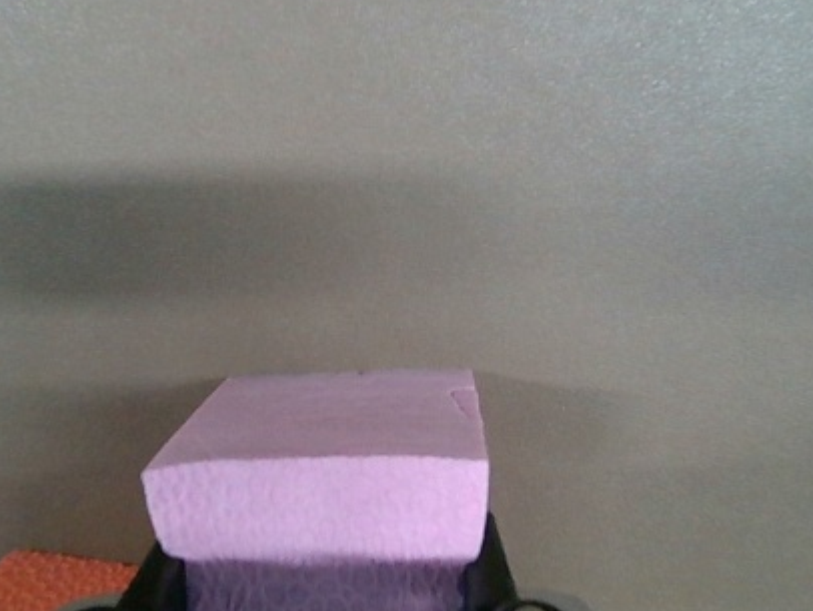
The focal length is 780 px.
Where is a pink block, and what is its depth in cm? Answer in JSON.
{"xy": [349, 463], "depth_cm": 13.4}
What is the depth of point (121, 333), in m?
0.185
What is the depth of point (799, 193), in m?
0.177
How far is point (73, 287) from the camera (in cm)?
18.4
